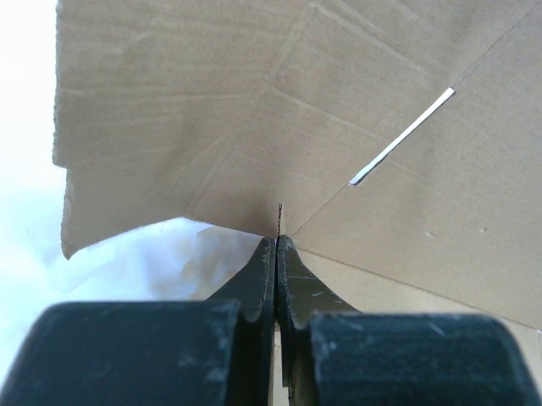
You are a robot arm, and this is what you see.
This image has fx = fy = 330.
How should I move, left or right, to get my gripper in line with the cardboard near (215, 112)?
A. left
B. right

A

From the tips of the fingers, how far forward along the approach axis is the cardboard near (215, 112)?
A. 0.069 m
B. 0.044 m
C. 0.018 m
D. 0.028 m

D

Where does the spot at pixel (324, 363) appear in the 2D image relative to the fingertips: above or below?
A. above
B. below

B

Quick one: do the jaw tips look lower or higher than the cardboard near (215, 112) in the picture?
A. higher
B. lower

B

